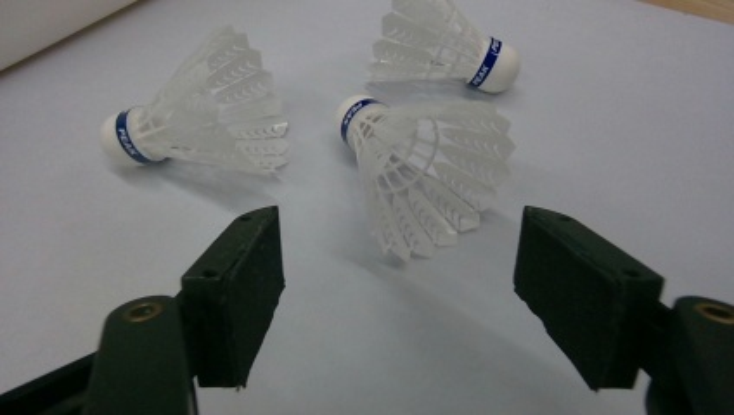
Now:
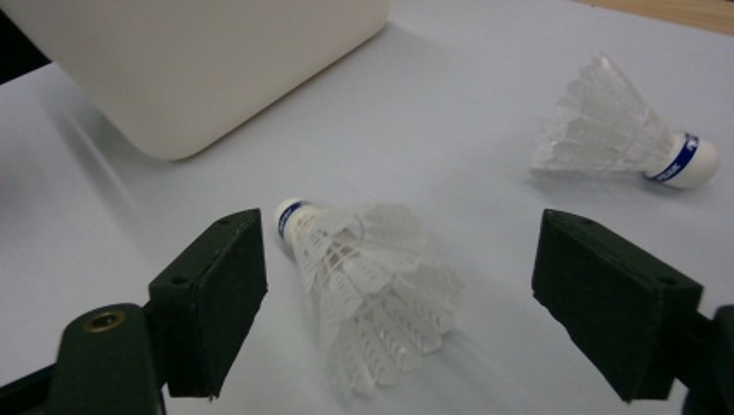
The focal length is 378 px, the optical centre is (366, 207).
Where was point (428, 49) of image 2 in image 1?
out of view
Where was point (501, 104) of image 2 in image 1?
[342, 30]
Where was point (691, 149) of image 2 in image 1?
[495, 50]
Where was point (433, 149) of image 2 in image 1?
[271, 72]
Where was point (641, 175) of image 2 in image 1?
[462, 84]
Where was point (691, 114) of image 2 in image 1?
[506, 35]
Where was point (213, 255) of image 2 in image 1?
on the gripper
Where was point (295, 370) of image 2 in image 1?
[99, 302]
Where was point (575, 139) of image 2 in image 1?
[393, 40]
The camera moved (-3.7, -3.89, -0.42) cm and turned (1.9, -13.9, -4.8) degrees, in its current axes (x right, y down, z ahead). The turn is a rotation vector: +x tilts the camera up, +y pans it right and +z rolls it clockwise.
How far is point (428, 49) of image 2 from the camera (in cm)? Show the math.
Same point in image 1: out of view, so can't triangulate
Depth ≈ 31.1 cm
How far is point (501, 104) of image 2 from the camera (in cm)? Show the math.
Same point in image 1: (342, 30)
Lens distortion: small
Without the rotation = (342, 30) rotated by (-1.9, 13.9, 4.8) degrees = (449, 44)
Shift in y = 44 - 104 = -60 px
Pixels from centre = 44 - 207 = -163 px
Depth = (focal length × move down - pixels from centre × move ahead) / shift = (378 × (-3.89) - (-163) × (-0.42)) / (-60) = (-1470.42 - 68.46) / (-60) = -1538.88 / (-60) = 25.6 cm
